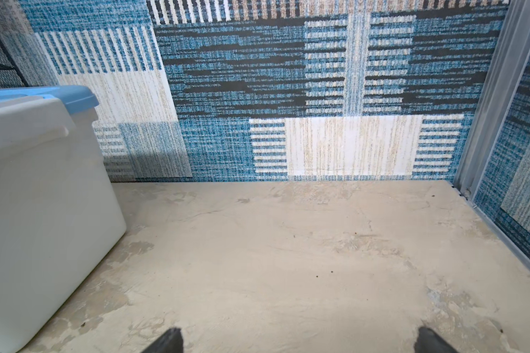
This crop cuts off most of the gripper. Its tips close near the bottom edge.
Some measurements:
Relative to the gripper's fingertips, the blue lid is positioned 23cm left, 7cm up and 21cm forward.
